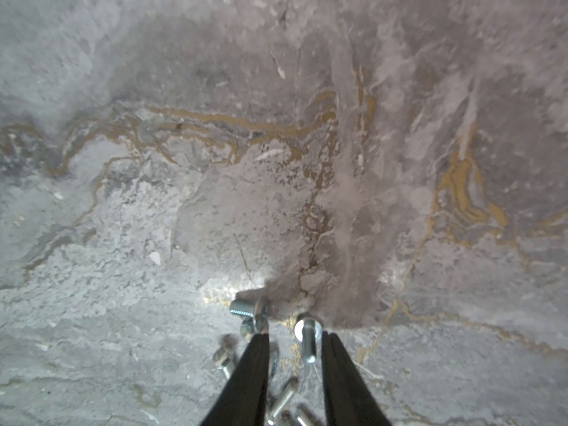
How far is the small silvery screw at <307, 329> displaced sideways from the gripper fingers? In centimetres, please. Use signs: + is right.

0.4

How far forward of the tool tip is the small silvery screw at <307, 329>, along the tool axis? In centimetres, please.

1.0

